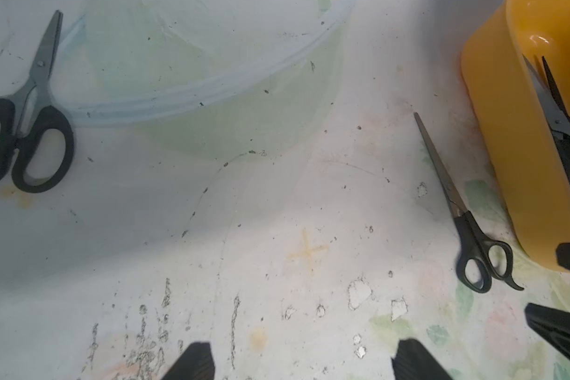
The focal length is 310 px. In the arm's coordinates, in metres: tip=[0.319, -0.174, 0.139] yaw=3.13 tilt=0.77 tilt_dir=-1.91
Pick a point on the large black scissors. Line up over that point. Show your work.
Large black scissors: pixel (477, 245)
Where the gripper would land: (248, 291)
Offset right in the image ≈ 0.190 m
Offset up in the image ≈ 0.028 m
Image right, in the arm's axes = (cos(yaw), sin(yaw)) = (cos(3.13), sin(3.13)) = (-1.000, 0.012)
Image up, in the arm's axes = (-sin(yaw), cos(yaw)) = (-0.012, -1.000)
Move = offset right * image right + offset up * image up = 0.190 * (-1.000, 0.012) + 0.028 * (-0.012, -1.000) = (-0.190, -0.026) m
New position = tip + move = (0.319, -0.174) + (-0.190, -0.026) = (0.129, -0.200) m
Distance to move = sqrt((-0.190)^2 + (-0.026)^2) = 0.192 m
Lined up before the move (within 0.02 m)? 0.192 >= 0.02, so no
